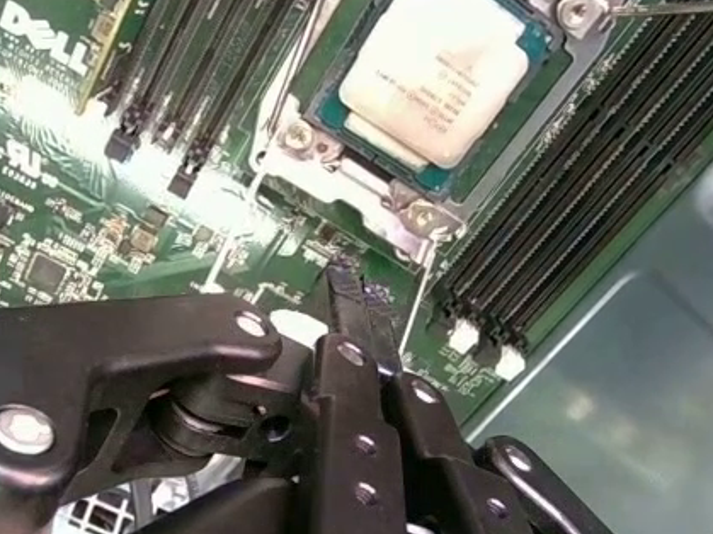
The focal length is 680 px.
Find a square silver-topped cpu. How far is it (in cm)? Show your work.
Pixel: (444, 70)
Edges: (373, 27), (496, 115)
Apparent size = √((496 − 373)² + (115 − 27)²) = 151 px
Actual size ≈ 4.3 cm
Distance from the camera = focal length × actual size ÷ apparent size = 680 × 4.3 ÷ 151 = 19.4 cm
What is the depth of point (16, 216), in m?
0.222
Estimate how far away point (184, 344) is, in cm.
10.1
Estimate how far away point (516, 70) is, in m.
0.189
